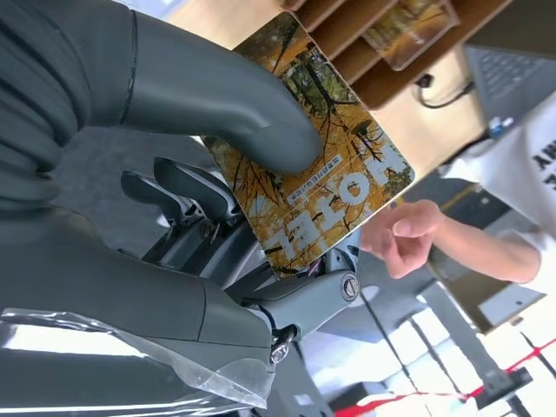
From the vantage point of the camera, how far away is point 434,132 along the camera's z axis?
0.57 metres

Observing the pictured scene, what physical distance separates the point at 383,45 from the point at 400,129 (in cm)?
27.1

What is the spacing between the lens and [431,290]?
3243mm

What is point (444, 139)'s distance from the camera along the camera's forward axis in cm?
59.7

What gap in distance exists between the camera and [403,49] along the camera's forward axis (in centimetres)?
28.2

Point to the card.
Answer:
(321, 185)

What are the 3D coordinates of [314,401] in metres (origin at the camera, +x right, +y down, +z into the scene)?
(0.101, 0.524, 0.997)

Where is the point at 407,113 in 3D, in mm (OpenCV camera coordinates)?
(188, -137, 525)

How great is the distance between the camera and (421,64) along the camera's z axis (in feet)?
0.97

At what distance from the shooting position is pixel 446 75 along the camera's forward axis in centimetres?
49.6

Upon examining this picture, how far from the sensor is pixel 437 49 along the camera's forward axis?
0.29 metres

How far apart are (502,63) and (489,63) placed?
0.084 feet

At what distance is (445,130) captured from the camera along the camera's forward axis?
0.58 m
